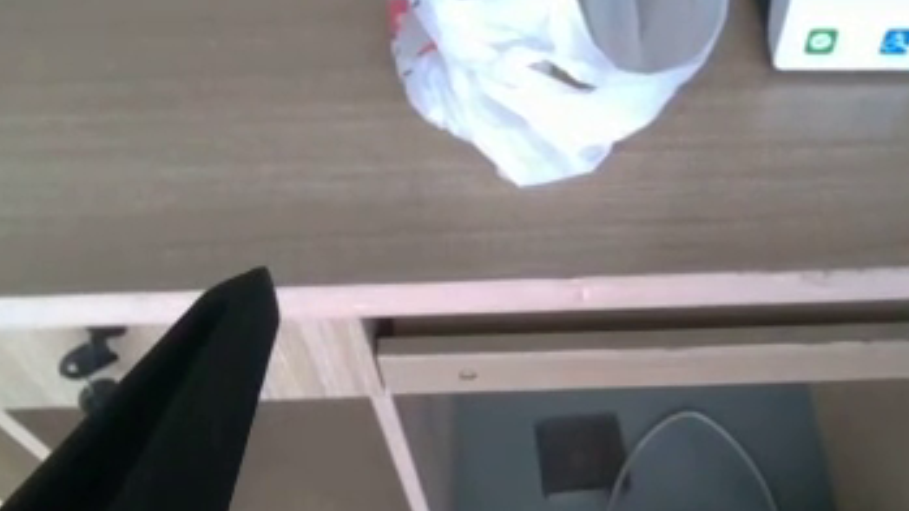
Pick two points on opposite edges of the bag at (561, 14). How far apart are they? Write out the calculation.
Real size ≈ 19.4 cm
Endpoints: (389, 14), (725, 14)
Size in pixels = 725 − 389 = 336 px
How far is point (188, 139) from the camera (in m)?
0.492
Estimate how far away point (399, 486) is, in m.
1.010
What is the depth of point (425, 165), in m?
0.478
